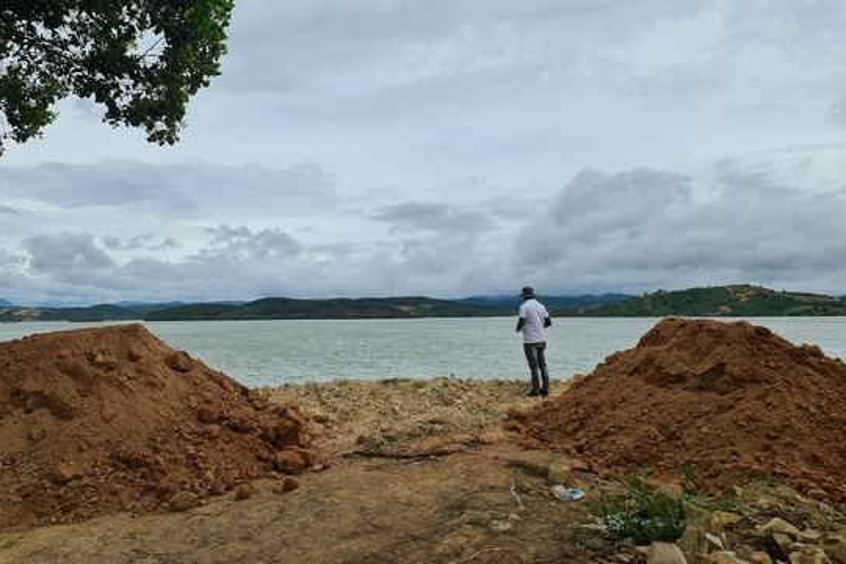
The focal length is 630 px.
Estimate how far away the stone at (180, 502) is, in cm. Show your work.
Endpoints: (167, 503), (198, 498)
Physical span ≈ 38.3 cm
Span in the image = √((198 - 167)² + (503 - 498)²) = 31 px
Depth = focal length × physical span / span in the image = 630 × 38.3 / 31 = 778.4 cm
